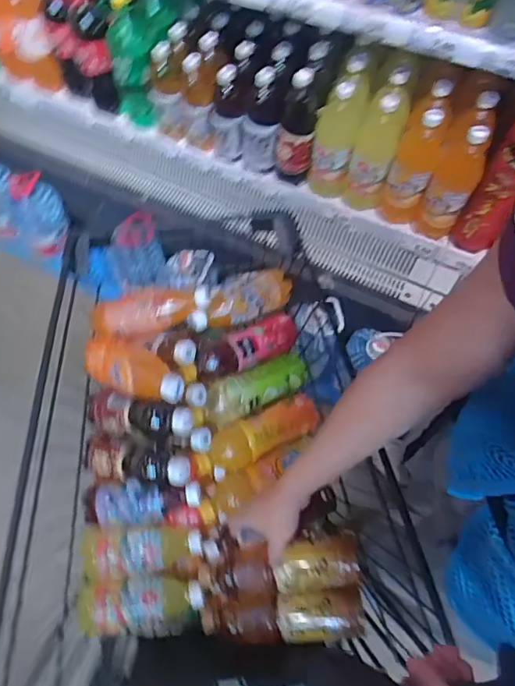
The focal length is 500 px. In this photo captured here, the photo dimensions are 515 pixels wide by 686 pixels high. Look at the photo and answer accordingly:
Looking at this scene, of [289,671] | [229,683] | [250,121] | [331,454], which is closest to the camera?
[331,454]

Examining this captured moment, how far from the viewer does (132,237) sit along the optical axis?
3.875 ft

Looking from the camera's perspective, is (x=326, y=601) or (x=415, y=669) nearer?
(x=415, y=669)

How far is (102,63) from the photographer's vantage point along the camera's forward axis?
1.16 meters

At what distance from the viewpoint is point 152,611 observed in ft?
2.32

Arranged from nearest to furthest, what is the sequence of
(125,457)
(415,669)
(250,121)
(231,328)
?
1. (415,669)
2. (125,457)
3. (231,328)
4. (250,121)

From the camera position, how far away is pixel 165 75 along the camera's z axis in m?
1.09

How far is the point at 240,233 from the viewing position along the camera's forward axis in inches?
48.22

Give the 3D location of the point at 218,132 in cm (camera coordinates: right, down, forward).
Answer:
(-9.0, -49.0, 113.7)

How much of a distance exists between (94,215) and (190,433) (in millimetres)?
872

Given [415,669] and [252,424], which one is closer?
[415,669]

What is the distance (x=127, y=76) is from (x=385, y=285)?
80.0 cm

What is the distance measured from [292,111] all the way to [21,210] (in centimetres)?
81.4

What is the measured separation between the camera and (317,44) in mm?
980

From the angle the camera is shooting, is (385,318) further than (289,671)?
Yes

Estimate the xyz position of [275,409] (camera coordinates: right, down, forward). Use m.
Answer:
(0.025, 0.099, 0.771)

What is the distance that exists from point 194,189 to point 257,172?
172 millimetres

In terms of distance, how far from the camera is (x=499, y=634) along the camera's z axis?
52.8 centimetres

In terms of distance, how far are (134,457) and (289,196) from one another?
726 mm

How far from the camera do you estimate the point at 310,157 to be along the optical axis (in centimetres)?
110.6

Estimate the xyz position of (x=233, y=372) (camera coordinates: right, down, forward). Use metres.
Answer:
(-0.039, 0.045, 0.794)

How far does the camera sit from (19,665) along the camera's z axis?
61.3cm

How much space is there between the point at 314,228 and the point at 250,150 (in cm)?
23.6
